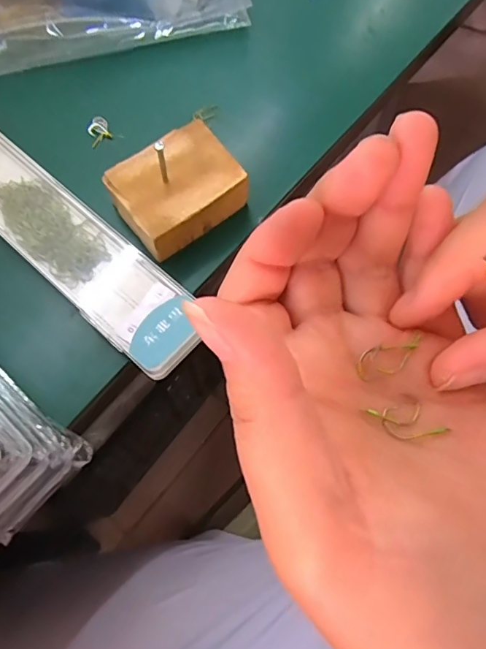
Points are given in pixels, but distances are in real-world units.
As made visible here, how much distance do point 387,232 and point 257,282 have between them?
0.130ft

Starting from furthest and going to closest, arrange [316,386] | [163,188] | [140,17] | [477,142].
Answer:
1. [477,142]
2. [140,17]
3. [163,188]
4. [316,386]

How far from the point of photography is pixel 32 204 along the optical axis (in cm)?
35.5

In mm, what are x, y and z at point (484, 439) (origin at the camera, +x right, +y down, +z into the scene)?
(66, 31, 134)

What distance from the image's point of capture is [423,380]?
13.8 cm

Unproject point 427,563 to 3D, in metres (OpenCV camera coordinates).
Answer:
(0.036, 0.046, 0.097)

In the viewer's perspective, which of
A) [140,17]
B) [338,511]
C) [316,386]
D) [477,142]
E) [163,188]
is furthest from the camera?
[477,142]

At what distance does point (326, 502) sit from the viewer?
0.314ft

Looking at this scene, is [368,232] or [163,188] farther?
[163,188]

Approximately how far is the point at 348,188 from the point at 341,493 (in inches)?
2.96

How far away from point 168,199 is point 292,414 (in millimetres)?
264

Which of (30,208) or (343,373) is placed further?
(30,208)

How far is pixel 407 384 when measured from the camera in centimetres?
13.8

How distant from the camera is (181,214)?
32.8 cm

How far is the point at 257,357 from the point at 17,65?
1.453 ft

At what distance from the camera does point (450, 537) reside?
0.349 ft

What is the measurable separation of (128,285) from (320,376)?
0.234 metres

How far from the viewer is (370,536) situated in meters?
0.096

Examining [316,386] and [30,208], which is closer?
[316,386]

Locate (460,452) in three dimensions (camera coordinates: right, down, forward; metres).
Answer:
(0.058, 0.034, 0.131)

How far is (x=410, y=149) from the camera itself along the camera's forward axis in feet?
0.408

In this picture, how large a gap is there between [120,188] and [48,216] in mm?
62

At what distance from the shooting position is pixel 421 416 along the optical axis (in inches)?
5.35
